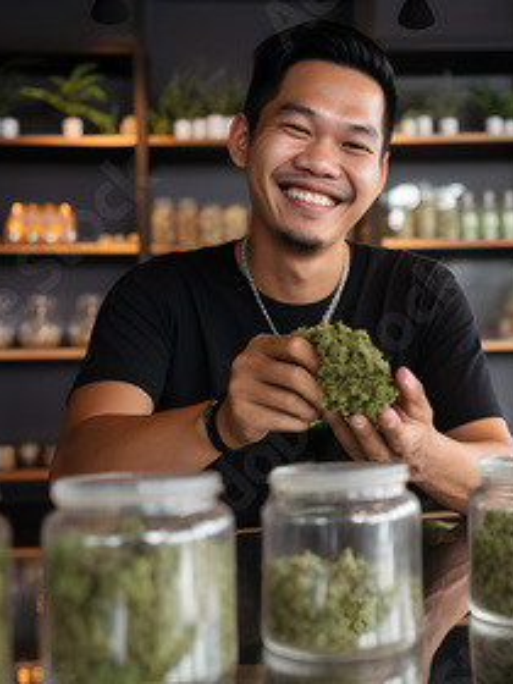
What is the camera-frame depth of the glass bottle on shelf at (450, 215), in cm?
377.5
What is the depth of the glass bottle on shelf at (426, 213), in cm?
376.6
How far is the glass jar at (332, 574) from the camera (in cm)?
75.6
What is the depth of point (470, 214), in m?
3.781
